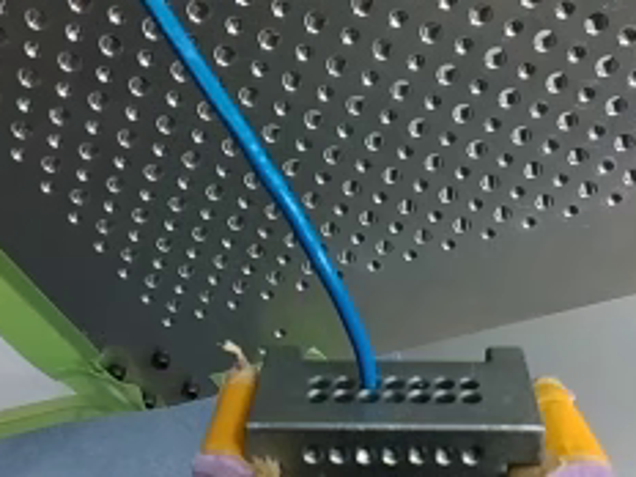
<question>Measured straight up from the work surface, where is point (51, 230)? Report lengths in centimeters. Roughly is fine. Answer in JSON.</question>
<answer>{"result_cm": 0}</answer>
